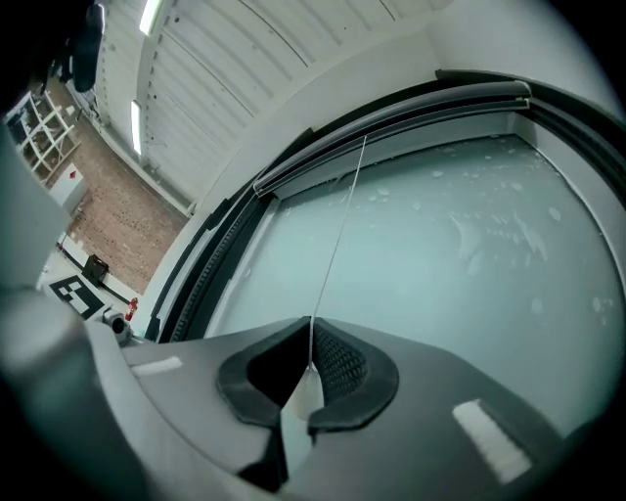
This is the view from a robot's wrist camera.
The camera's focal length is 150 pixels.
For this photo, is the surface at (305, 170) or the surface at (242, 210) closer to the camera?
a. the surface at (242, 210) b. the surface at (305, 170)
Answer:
b
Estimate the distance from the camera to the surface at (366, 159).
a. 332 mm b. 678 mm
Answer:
a
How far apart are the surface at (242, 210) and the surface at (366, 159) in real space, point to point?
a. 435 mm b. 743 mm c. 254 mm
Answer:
a
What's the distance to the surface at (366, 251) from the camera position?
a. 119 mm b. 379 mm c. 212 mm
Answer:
c
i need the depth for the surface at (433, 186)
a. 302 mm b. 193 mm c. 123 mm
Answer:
b
